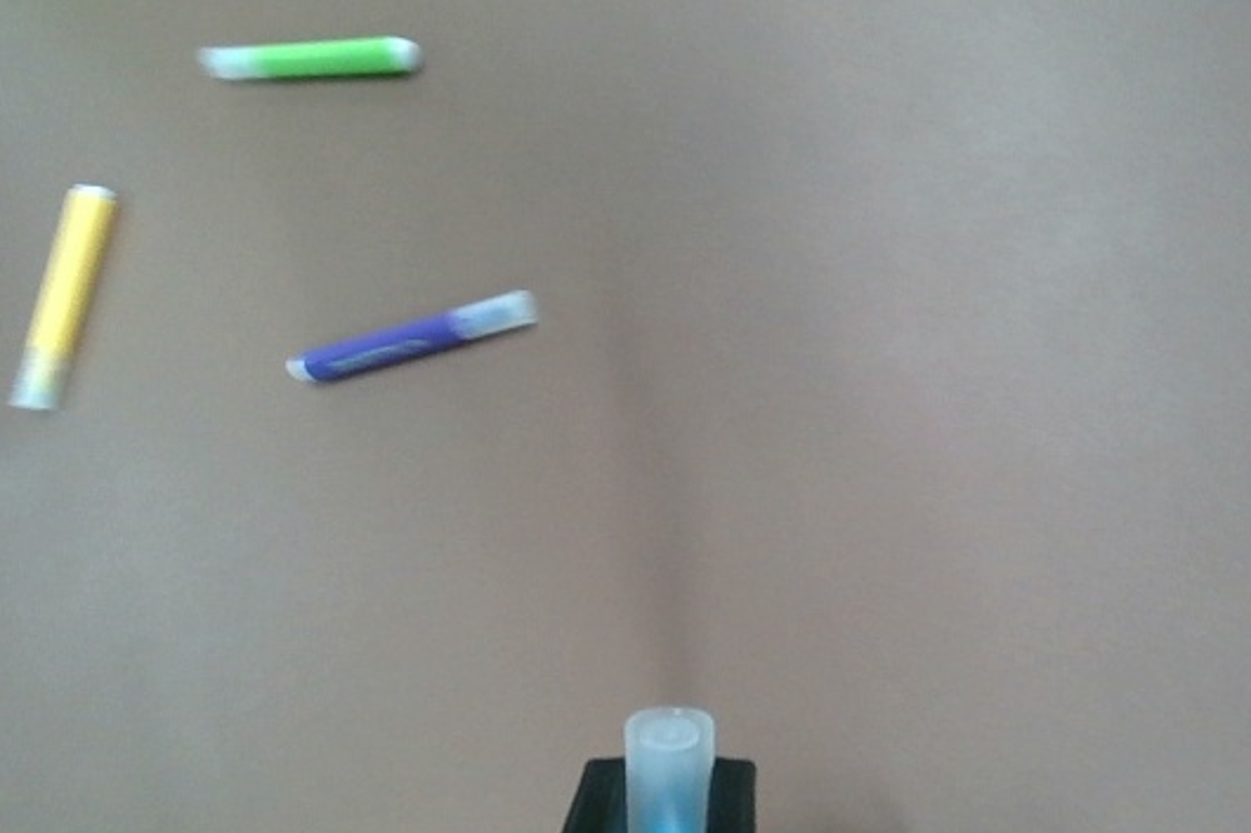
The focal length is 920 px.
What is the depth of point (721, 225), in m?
0.403
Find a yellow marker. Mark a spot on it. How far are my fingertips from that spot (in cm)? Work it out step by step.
Where the fingertips would meet: at (674, 820), depth ≈ 16.4 cm
Yellow marker: at (86, 218), depth ≈ 52.3 cm
Forward = object depth − fingertip depth = 52.3 − 16.4 = 35.9 cm
Right of the fingertips ≈ -36.4 cm
Down from the fingertips ≈ -21.5 cm
Distance = √(forward² + right² + down²) = √(35.9² + (-36.4)² + (-21.5)²) = 55.5 cm
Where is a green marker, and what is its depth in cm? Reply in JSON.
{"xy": [381, 53], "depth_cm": 46.5}
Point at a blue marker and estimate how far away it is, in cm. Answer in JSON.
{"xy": [669, 742], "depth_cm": 15.3}
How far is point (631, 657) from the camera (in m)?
0.395
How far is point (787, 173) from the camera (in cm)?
39.5
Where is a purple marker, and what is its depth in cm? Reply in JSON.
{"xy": [506, 312], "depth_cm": 42.6}
